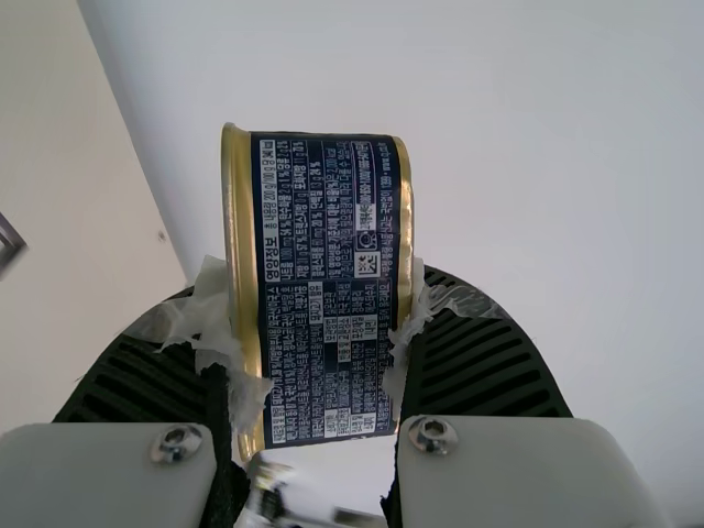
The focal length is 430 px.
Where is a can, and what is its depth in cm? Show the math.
Pixel: (319, 204)
Edge pixels: (230, 291), (411, 283)
Span in pixels = √((411 − 230)² + (291 − 283)²) = 181 px
Physical span ≈ 4.4 cm
Depth = focal length × physical span ÷ span in pixels = 430 × 4.4 ÷ 181 = 10.5 cm
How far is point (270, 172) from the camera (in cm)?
9.9
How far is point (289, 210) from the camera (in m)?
0.101
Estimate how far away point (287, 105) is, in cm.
53.5
